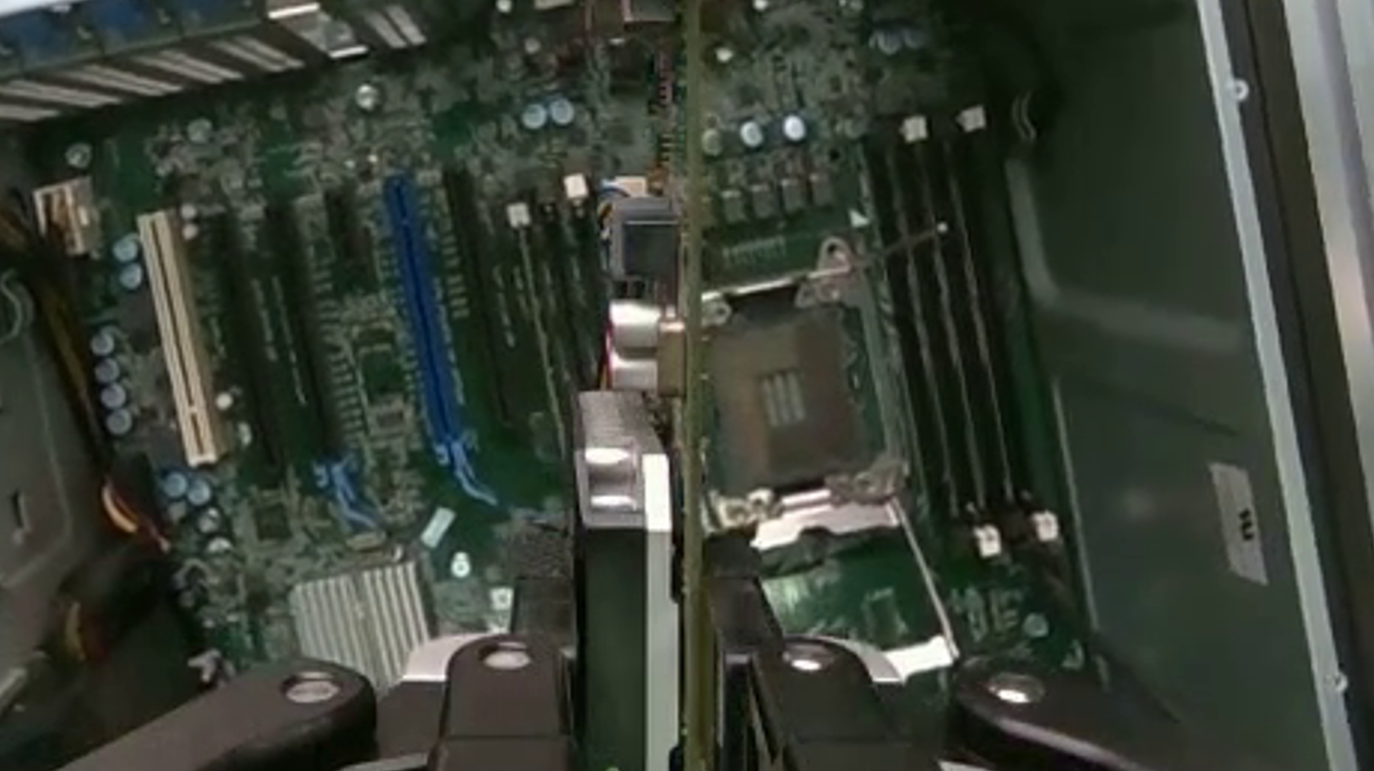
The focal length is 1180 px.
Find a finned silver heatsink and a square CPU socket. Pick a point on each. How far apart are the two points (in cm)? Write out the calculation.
Finned silver heatsink: at (359, 617), depth ~ 40.0 cm
Square CPU socket: at (796, 392), depth ~ 40.7 cm
Difference across the image ~ 16.8 cm
Depth difference = 40.7 - 40.0 = 0.7 cm
Straight-line distance = sqrt(difference across the image**2 + depth difference**2) = sqrt(16.8**2 + 0.7**2) = 16.8 cm
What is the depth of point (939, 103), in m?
0.405
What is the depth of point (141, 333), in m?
0.398
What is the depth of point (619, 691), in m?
0.133
